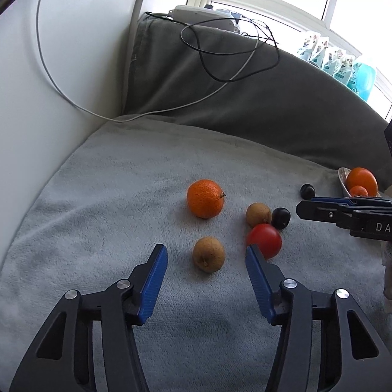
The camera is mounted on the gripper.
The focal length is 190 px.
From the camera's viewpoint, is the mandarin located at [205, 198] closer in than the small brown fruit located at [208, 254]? no
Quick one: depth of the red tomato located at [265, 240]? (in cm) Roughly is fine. 15 cm
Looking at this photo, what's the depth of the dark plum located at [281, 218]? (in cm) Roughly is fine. 18 cm
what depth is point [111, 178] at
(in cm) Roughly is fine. 19 cm
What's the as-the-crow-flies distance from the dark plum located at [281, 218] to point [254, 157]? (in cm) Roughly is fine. 13 cm
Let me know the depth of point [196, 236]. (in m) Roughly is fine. 0.16 m
